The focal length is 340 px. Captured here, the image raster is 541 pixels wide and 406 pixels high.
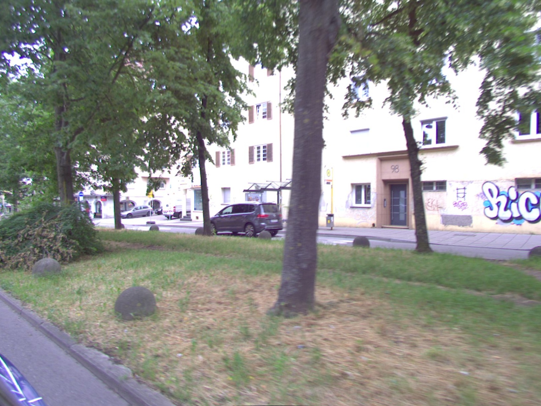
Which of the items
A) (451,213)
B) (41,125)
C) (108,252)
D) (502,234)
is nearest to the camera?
(108,252)

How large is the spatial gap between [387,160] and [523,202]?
6489 mm

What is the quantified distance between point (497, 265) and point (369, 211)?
539 inches

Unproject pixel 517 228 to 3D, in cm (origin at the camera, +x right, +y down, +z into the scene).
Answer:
(1072, 110, 1448)

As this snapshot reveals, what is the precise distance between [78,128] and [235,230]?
28.1 ft

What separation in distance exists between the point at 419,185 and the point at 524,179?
1016 cm

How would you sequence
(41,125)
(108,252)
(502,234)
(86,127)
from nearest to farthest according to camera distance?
(86,127)
(108,252)
(41,125)
(502,234)

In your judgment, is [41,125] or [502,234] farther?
[502,234]

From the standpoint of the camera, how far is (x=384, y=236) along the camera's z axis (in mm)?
14103

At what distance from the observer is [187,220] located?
31.0 metres

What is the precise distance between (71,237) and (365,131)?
613 inches

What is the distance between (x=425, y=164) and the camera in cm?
801

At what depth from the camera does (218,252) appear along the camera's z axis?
28.1 ft

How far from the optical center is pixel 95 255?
8861mm

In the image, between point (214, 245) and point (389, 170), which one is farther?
point (389, 170)

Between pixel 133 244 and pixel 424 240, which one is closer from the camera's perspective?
pixel 424 240

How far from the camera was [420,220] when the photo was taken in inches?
304

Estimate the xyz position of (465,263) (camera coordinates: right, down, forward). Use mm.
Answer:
(3310, 990, 5672)

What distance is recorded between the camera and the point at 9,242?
7.93 meters

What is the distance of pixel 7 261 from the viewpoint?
304 inches

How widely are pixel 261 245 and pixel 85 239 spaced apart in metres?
4.56

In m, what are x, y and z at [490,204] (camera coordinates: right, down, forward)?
(9.98, 0.05, 15.17)

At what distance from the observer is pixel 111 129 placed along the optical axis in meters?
9.31
